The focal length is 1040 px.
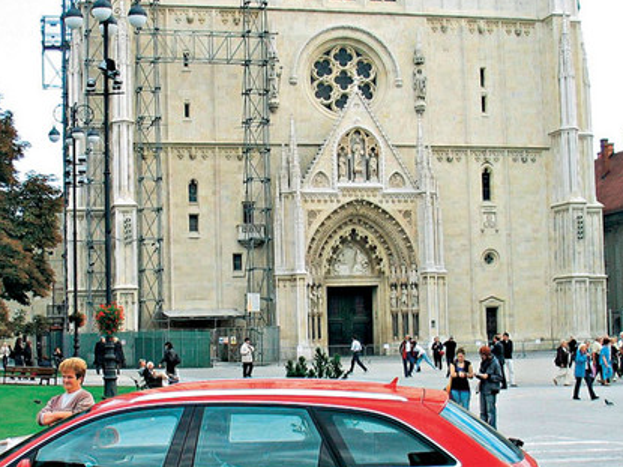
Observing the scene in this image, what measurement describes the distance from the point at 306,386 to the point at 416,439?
0.78 metres

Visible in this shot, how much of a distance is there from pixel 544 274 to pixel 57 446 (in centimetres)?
4980

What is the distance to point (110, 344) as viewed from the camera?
18.6m

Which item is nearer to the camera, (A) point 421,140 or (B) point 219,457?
(B) point 219,457

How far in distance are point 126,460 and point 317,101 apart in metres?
46.6

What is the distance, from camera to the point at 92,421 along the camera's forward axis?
236 inches

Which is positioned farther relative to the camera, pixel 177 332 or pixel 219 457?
pixel 177 332

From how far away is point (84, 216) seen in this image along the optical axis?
48.8 meters

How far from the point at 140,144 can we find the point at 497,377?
112 ft

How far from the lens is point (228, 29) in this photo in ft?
164

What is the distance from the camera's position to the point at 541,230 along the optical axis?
54.0 meters

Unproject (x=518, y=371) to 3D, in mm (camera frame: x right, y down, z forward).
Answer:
(7930, 5308, 40078)

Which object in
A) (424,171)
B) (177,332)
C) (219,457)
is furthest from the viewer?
(424,171)

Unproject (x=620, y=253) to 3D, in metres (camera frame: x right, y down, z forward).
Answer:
(20.24, 1.31, 69.20)

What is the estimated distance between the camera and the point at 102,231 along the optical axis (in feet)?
159

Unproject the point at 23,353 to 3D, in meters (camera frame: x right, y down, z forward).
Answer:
(-12.71, 5.29, 45.09)

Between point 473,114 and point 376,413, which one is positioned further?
point 473,114

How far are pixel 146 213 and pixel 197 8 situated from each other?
400 inches

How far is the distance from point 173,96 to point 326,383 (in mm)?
44019

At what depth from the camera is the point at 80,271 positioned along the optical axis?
5592 cm

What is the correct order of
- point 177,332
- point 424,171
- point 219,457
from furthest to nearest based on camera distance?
point 424,171, point 177,332, point 219,457

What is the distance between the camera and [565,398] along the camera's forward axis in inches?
1065

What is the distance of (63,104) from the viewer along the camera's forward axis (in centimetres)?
5769
